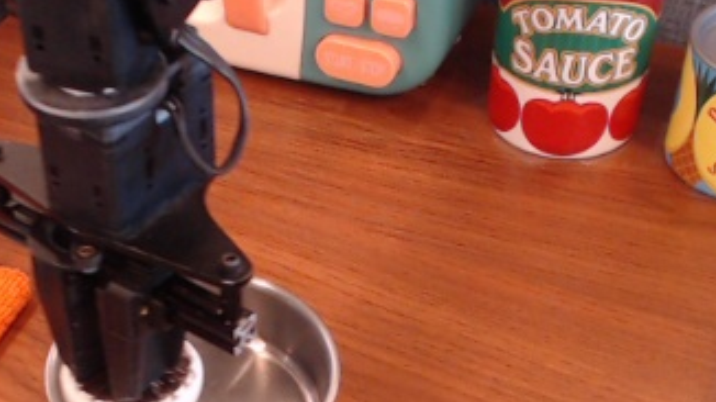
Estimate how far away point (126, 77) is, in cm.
34.7
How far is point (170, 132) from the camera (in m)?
0.376
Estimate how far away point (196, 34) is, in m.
0.376
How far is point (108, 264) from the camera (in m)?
0.399
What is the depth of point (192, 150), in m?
0.388
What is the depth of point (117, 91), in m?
0.348
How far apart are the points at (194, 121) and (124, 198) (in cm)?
3.2
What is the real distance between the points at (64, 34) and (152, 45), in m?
0.023
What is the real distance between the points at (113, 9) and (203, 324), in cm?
9.5
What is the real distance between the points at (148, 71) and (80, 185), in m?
0.038
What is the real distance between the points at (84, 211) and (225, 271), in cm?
4.6
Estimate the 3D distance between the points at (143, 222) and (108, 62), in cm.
5.6
